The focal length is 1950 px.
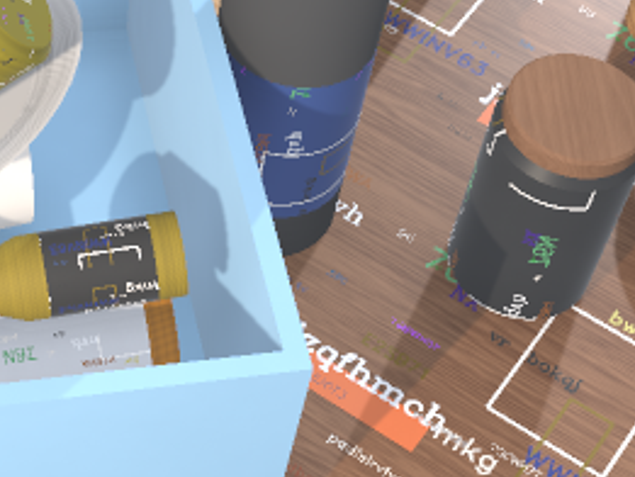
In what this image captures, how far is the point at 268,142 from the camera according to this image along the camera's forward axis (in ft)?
3.533

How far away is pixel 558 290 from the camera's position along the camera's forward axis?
1.137 metres

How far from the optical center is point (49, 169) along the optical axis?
3.852 ft

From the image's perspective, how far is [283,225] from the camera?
3.732 ft

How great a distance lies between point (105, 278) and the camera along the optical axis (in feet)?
3.180

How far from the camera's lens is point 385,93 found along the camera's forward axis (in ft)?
4.108

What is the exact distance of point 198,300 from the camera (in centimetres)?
111.1
